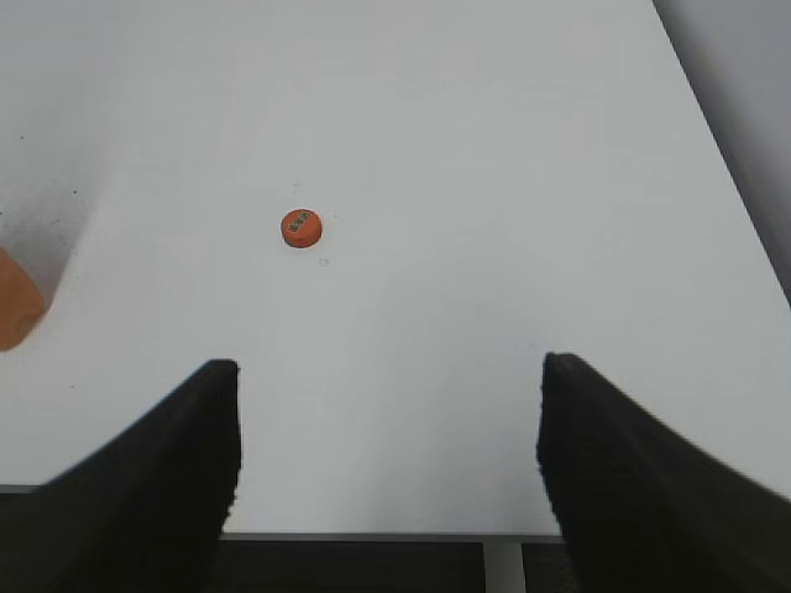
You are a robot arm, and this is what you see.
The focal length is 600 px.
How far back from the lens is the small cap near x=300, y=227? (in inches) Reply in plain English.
Roughly 16.9in from the viewpoint.
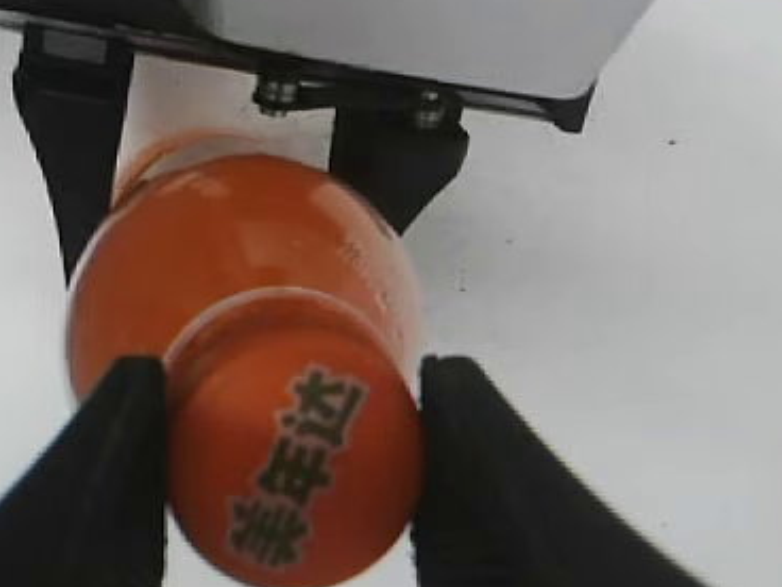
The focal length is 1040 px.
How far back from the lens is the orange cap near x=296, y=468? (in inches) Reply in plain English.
Roughly 4.3in from the viewpoint.
